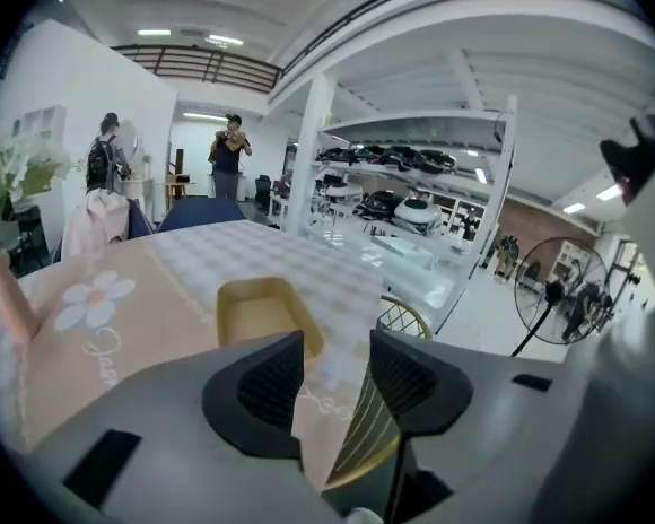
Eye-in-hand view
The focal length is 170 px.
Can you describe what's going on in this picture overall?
A gripper with two dark, ribbed fingers is held over a table with a checked cloth and a tan section printed with a white flower, where a yellowish tray sits. Behind it is a bright, white, high-ceilinged room with a railed upper level, a shelving rack holding dark equipment, and a fan on the right. Two people stand in the background on the left, one of them wearing a backpack.
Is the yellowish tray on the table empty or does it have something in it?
Empty
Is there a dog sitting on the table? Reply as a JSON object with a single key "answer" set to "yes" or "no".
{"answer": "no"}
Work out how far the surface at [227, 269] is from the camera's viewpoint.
35.0 centimeters or so.
